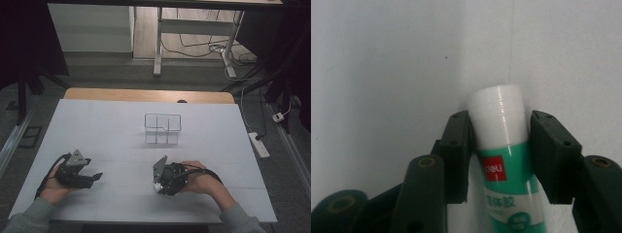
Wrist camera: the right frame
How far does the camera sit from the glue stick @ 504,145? It's 8.2 cm away.
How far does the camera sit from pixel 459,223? It's 11.1 cm away.
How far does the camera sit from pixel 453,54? It's 11.4 cm away.
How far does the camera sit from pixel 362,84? It's 11.4 cm away.
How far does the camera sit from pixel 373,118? It's 11.4 cm away.
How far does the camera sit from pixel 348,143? It's 11.4 cm away.
